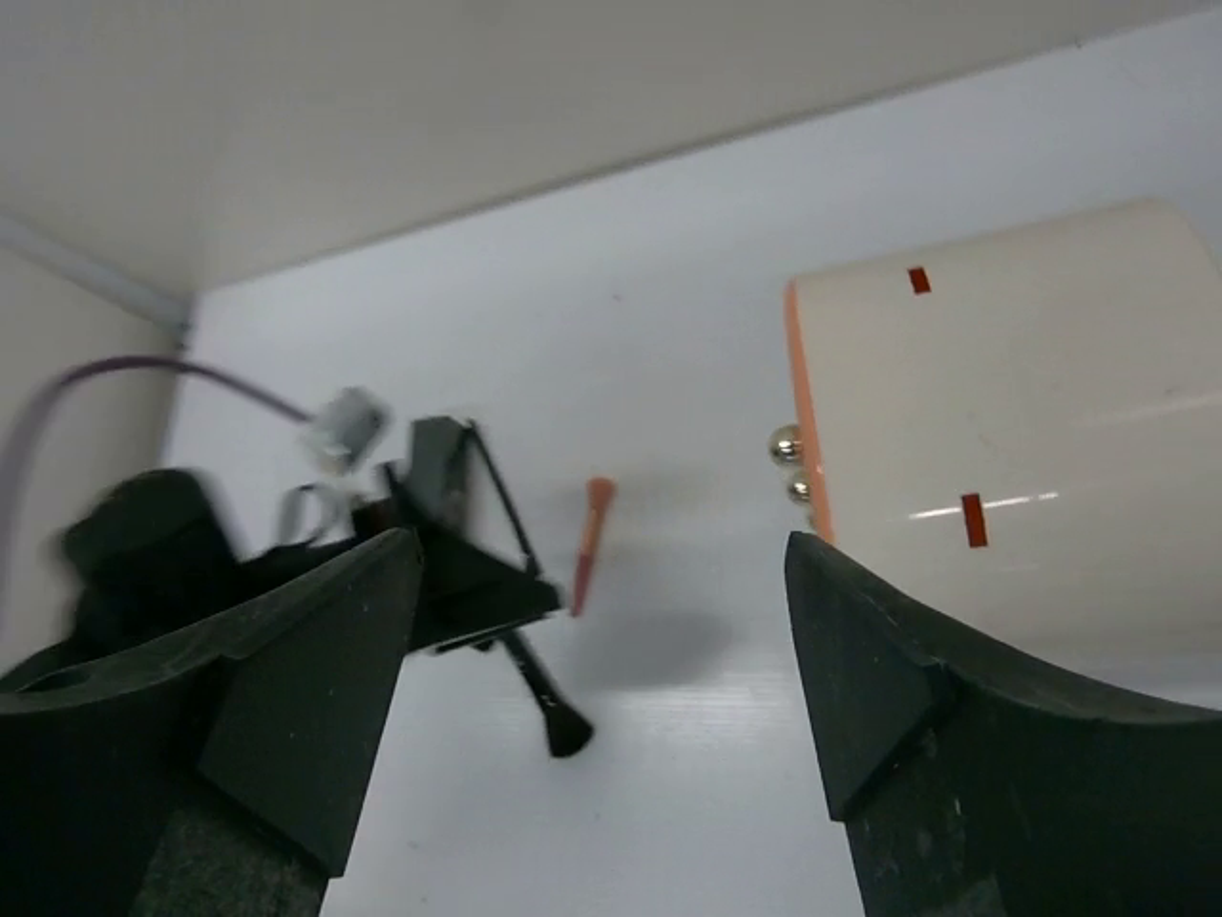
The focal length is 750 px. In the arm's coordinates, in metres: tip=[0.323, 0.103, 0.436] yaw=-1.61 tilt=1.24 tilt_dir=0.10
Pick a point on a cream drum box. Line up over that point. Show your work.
Cream drum box: pixel (1012, 402)
Going straight down, the gripper lands at: (848, 675)
Gap right in the image ≈ 0.101 m
Gap up in the image ≈ 0.091 m
Image right, in the arm's axes = (cos(yaw), sin(yaw)) = (cos(-1.61), sin(-1.61)) = (-0.039, -0.999)
Image up, in the arm's axes = (-sin(yaw), cos(yaw)) = (0.999, -0.039)
Move = gap right × image right + gap up × image up = 0.101 × (-0.039, -0.999) + 0.091 × (0.999, -0.039) = (0.087, -0.104) m
Goal = tip + move = (0.323, 0.103) + (0.087, -0.104) = (0.410, -0.001) m
Distance to move = √(0.087² + (-0.104)²) = 0.136 m
Lined up before moving (within 0.02 m)? 0.136 ≥ 0.02, so no
